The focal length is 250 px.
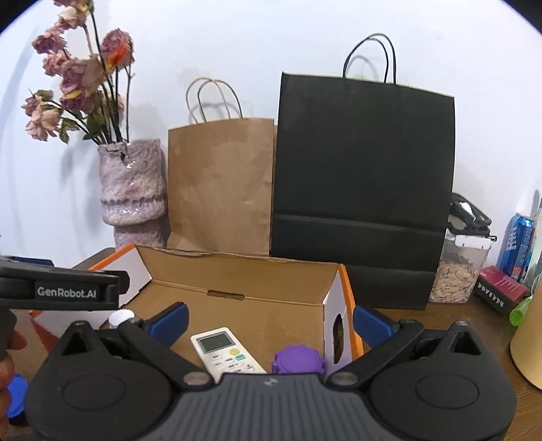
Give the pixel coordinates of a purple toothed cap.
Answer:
[297, 360]

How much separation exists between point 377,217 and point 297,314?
0.17 metres

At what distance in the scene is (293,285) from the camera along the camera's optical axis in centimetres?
34.9

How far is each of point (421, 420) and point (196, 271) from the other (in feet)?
1.19

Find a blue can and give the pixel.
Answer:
(517,245)

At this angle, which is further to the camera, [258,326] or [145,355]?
[258,326]

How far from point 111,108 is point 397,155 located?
478 mm

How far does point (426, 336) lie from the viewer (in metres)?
0.08

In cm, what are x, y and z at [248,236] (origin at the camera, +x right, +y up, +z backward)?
(-3.7, 1.3, -39.5)

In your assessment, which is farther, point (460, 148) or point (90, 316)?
point (460, 148)

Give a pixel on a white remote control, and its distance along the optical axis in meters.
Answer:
(227, 353), 0.238 meters

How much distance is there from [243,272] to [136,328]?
0.917 feet

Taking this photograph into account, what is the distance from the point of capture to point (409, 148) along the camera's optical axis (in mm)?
278

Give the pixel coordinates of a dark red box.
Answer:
(501, 288)

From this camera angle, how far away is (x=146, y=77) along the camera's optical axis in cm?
40.2

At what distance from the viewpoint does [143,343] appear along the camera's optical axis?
0.225 ft

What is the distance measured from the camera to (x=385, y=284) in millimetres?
339

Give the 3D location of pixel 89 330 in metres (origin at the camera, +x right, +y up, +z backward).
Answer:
(-0.065, -0.030, -0.068)

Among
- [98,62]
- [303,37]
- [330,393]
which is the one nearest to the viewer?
[330,393]

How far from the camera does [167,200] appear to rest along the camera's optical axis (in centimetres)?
45.7

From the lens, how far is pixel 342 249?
1.111 feet
